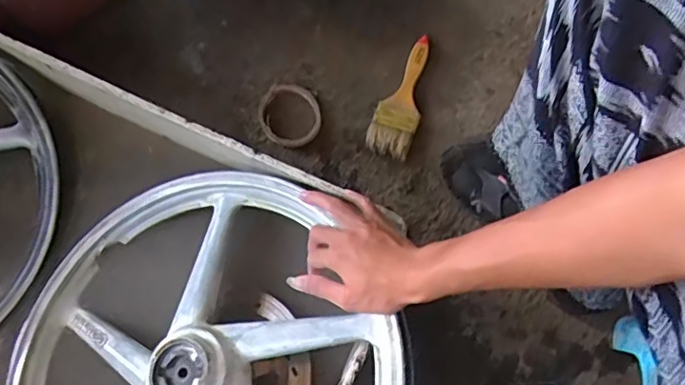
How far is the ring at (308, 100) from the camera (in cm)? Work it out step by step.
Edge pixels: (290, 83), (290, 148)
Real size across the view ≈ 8.7 cm
Apparent size = 148 - 83 = 65 px
Focal length ≈ 570 px
Distance = focal length · real size / apparent size = 570 · 8.7 / 65 = 76.3 cm
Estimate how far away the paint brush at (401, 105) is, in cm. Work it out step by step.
Edge pixels: (426, 35), (381, 155)
Real size across the view ≈ 17.4 cm
Apparent size = √((426 - 381)² + (155 - 35)²) = 128 px
Distance = focal length · real size / apparent size = 570 · 17.4 / 128 = 77.5 cm
